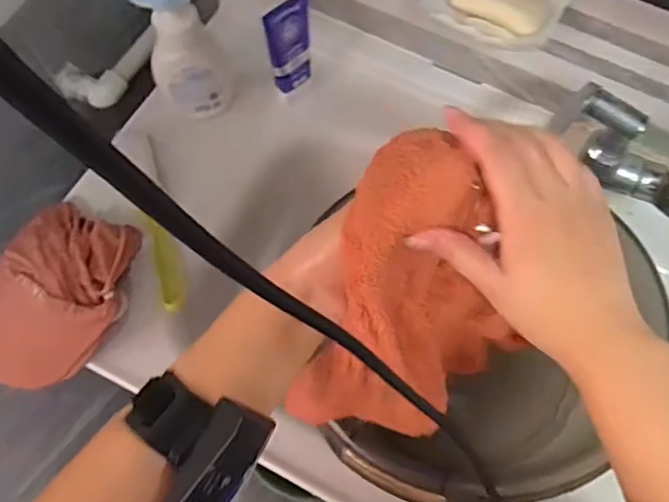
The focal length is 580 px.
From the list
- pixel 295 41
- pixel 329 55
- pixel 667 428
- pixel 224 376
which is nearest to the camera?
pixel 667 428

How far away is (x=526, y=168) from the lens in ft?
1.05

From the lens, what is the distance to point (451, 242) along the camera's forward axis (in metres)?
0.33

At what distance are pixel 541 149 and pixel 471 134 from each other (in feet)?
0.13

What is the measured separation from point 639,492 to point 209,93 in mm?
617

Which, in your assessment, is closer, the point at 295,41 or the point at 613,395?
the point at 613,395

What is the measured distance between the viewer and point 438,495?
19.40 inches

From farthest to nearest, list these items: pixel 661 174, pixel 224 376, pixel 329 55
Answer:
pixel 329 55, pixel 661 174, pixel 224 376

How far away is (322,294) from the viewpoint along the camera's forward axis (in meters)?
0.34

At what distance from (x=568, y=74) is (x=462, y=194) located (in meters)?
0.43

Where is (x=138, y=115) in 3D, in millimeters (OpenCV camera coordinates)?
(-236, -162, 741)

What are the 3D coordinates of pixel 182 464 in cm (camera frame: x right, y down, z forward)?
(-8.0, 11.3, 30.7)

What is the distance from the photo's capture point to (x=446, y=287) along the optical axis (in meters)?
0.38

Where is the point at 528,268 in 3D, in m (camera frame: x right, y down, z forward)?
(0.108, 0.010, 0.318)

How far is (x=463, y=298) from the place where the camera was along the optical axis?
394 millimetres

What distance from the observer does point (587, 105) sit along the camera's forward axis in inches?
21.22

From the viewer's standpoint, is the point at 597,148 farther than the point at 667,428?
Yes

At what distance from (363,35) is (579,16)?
276 mm

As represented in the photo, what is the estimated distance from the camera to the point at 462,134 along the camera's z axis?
330mm

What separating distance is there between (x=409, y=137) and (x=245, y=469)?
21.4 centimetres

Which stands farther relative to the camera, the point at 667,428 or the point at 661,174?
the point at 661,174

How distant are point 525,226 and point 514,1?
0.34m

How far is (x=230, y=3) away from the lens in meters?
0.81
